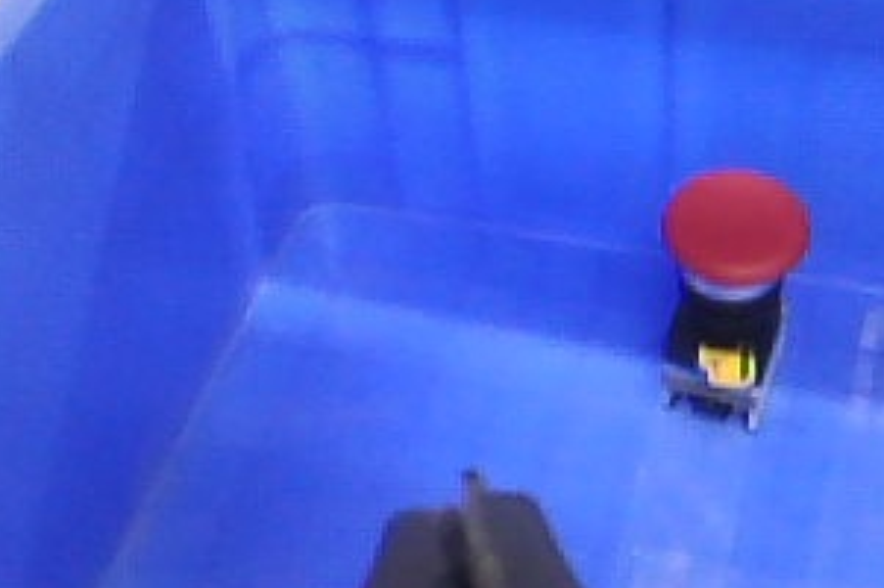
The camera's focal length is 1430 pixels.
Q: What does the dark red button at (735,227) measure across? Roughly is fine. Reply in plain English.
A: About 4 cm.
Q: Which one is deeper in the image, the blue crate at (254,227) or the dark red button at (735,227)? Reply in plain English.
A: The blue crate is farther.
